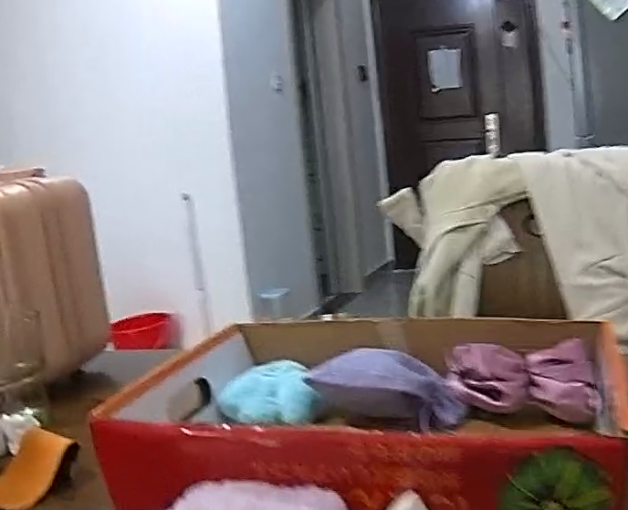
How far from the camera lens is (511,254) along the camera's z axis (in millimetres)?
1151

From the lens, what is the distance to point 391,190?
4924 millimetres

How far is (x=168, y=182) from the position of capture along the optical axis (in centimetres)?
304.7

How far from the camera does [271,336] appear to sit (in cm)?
60.6

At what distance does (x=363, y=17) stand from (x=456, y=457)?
4715mm

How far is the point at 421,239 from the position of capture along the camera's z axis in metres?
1.264

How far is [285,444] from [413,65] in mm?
4642

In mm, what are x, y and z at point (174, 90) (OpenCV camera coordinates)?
(-617, -755, 2958)

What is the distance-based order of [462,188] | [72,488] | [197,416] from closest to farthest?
1. [72,488]
2. [197,416]
3. [462,188]

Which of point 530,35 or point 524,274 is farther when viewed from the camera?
point 530,35

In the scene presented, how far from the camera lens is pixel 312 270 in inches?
147.61

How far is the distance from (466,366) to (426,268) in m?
0.693

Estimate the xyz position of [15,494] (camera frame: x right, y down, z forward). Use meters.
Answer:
(-0.228, 0.167, 0.454)

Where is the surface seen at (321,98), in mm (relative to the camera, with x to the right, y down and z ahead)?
(38, -973, 4117)

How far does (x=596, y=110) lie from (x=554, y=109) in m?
1.661

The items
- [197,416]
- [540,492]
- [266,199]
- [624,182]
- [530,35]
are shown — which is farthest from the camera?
[530,35]

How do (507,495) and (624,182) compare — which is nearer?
(507,495)

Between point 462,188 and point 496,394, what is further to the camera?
point 462,188

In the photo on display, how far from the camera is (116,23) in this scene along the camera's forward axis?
2992mm

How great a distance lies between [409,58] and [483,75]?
53.0 cm

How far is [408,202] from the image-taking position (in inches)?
49.23

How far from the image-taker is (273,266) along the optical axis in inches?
129.11

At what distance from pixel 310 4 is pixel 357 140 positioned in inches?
38.37
